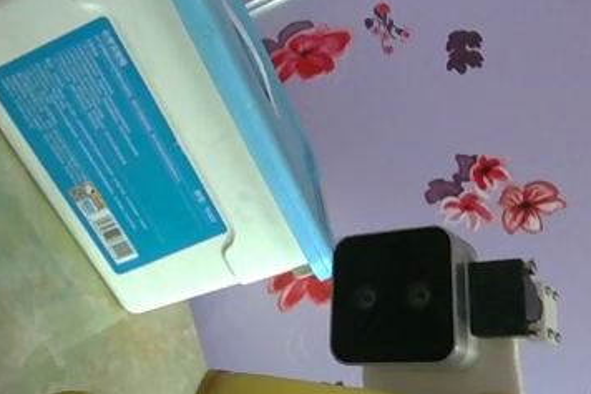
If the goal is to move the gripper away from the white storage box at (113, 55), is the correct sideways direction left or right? right
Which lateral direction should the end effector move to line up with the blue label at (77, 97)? left
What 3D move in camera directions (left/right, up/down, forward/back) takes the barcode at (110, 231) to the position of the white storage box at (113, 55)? right 0.02 metres, up 0.12 metres and back 0.06 metres
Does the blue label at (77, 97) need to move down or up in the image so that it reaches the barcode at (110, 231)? down
